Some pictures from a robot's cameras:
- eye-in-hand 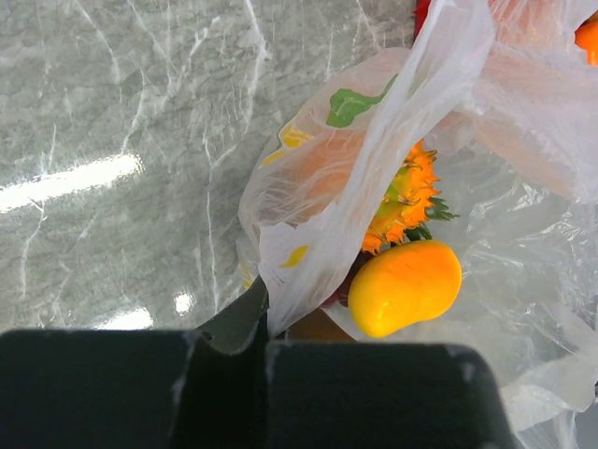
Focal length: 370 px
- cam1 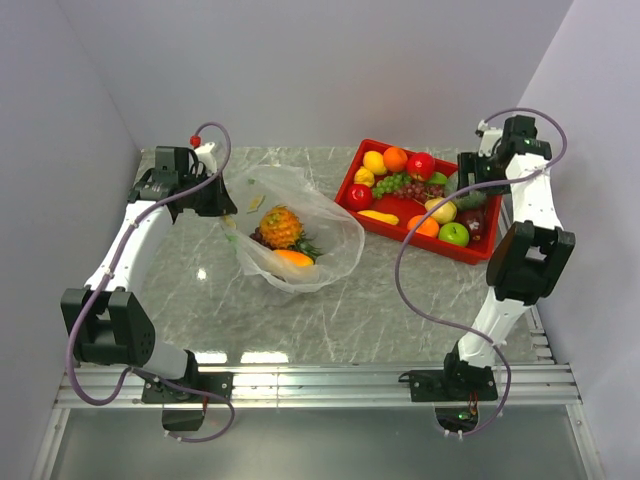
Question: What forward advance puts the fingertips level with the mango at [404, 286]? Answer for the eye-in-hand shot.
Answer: Approximately 2.3 inches

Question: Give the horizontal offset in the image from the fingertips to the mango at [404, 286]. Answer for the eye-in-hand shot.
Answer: Right: 3.3 inches

